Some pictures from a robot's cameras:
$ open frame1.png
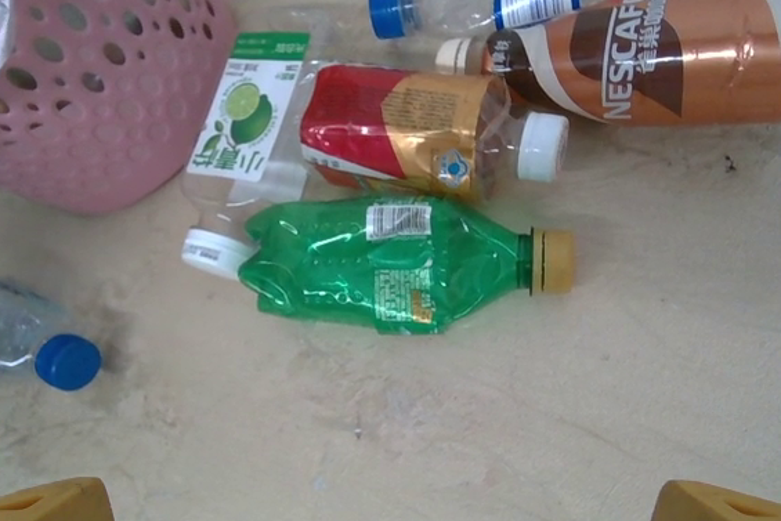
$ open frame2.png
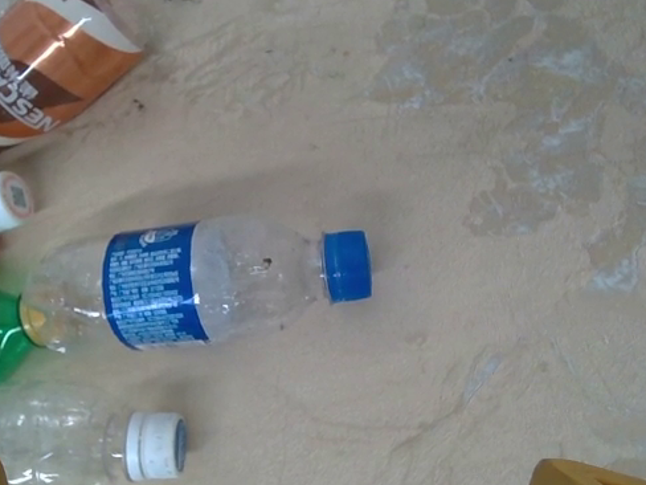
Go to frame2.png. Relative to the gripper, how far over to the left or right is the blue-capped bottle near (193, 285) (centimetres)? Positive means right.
-3.1

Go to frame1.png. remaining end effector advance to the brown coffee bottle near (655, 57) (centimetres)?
17.5

